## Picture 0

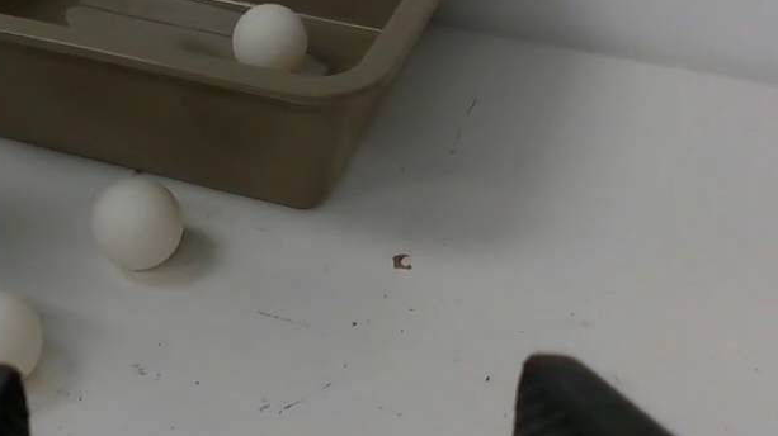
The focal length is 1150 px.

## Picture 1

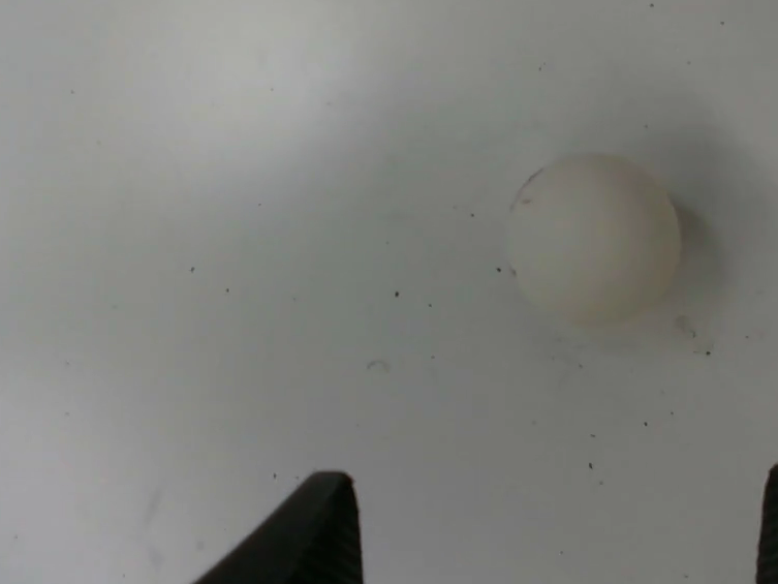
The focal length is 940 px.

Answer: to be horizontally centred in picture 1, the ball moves left.
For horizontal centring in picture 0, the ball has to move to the right.
